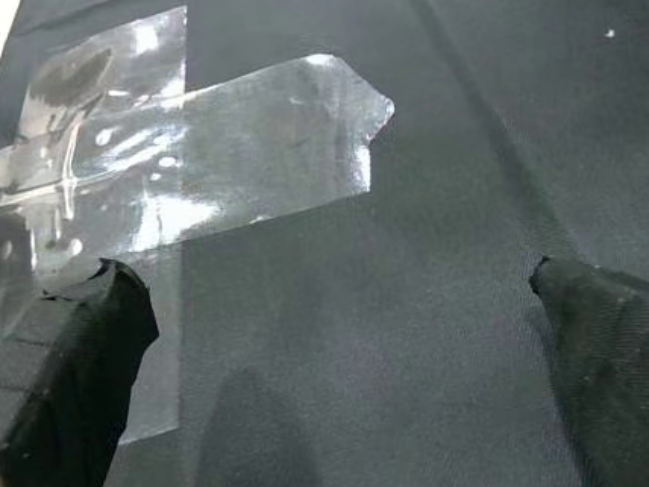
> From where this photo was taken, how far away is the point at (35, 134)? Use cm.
about 20.2 cm
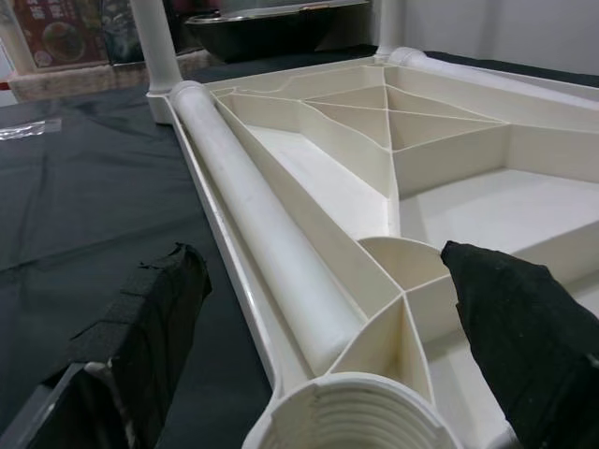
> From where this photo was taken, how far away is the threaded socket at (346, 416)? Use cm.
about 10.2 cm
